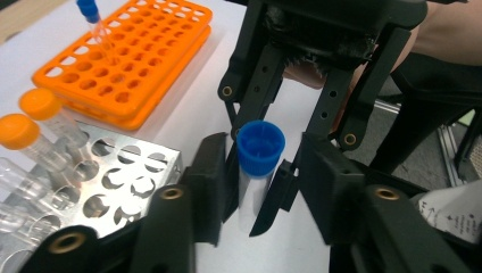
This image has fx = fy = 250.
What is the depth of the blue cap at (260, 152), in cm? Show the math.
True size ≈ 2.4 cm
Edge pixels: (260, 121), (260, 175)
Apparent size = 175 - 121 = 54 px
Distance from the camera = focal length * true size / apparent size = 250 * 2.4 / 54 = 11.1 cm
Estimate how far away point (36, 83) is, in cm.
27.0
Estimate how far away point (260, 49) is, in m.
0.130
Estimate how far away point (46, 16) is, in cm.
40.3
